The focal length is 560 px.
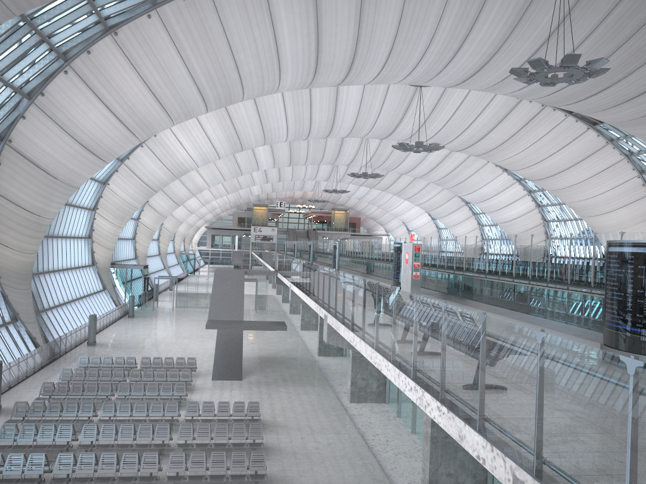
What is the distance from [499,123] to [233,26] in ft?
94.0

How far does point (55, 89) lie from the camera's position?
2436cm

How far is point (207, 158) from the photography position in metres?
47.7

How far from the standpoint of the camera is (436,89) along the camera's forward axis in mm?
43696

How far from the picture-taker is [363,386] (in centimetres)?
2403

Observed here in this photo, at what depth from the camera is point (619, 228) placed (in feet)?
173

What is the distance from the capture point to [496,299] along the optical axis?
1504cm

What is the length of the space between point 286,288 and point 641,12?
44580 mm

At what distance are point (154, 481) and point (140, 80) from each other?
1846 centimetres

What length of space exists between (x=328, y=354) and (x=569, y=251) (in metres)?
21.5

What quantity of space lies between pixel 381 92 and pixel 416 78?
10.5 m

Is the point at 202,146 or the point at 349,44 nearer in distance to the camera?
the point at 349,44

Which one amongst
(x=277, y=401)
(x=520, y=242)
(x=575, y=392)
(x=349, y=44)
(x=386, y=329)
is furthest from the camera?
(x=349, y=44)

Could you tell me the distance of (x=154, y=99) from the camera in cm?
2742

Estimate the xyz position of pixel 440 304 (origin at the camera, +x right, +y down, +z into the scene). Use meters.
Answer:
(1.27, 0.67, 6.03)

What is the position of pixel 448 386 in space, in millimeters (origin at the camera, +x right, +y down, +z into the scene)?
(1285, 1471, 5710)

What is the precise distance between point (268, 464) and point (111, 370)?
40.8 ft

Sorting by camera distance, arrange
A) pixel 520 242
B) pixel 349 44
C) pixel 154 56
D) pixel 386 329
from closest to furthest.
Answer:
1. pixel 386 329
2. pixel 520 242
3. pixel 154 56
4. pixel 349 44

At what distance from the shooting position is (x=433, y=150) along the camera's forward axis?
139ft

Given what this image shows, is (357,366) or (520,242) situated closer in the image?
(520,242)

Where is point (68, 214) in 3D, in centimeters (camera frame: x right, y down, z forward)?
(-1754, -189, 3856)

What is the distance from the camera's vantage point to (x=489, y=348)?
190 inches

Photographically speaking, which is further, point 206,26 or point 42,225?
point 42,225
